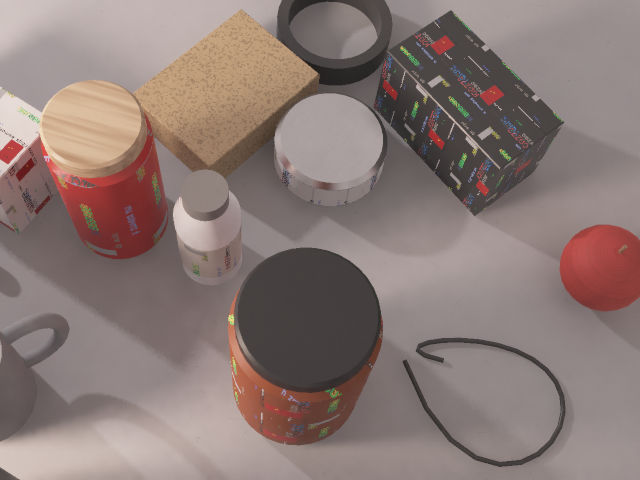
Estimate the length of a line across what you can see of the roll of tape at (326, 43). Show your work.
Physical span ~ 8.6 cm
Opposite edges: (281, 43), (388, 43)
Apparent span = 388 - 281 = 107 px
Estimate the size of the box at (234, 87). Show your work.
Physical span ~ 12.1 cm
Opposite edges: (166, 146), (284, 45)
Apparent span = sqrt((284 - 166)**2 + (146 - 45)**2) = 155 px
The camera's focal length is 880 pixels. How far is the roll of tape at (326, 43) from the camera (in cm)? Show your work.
Depth = focal length * physical span / apparent span = 880 * 8.6 / 107 = 70.7 cm
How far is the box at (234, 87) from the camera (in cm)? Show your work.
Depth = focal length * physical span / apparent span = 880 * 12.1 / 155 = 68.7 cm
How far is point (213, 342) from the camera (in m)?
0.620
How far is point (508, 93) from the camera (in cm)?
63.0
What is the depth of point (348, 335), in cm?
47.2
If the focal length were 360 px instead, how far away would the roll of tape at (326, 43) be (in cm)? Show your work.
Depth = focal length * physical span / apparent span = 360 * 8.6 / 107 = 28.9 cm
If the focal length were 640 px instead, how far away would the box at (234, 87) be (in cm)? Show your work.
Depth = focal length * physical span / apparent span = 640 * 12.1 / 155 = 50.0 cm
